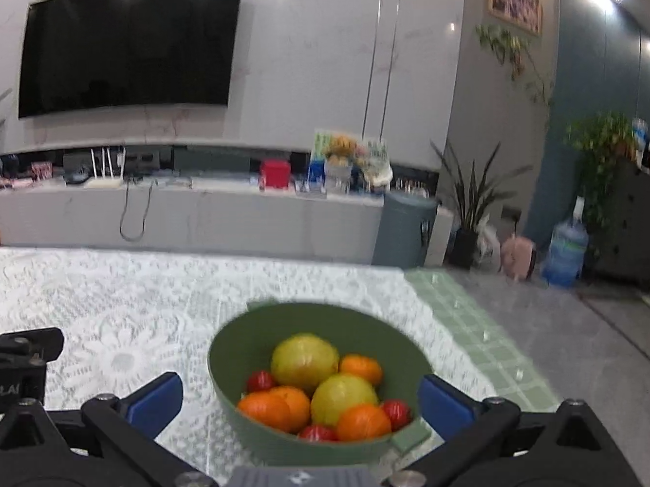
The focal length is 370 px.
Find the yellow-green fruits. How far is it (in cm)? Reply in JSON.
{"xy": [305, 361], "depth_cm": 34.5}
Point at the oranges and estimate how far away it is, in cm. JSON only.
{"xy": [275, 407], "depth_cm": 29.1}
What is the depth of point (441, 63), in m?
1.615
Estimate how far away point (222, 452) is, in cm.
29.6
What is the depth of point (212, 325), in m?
0.471
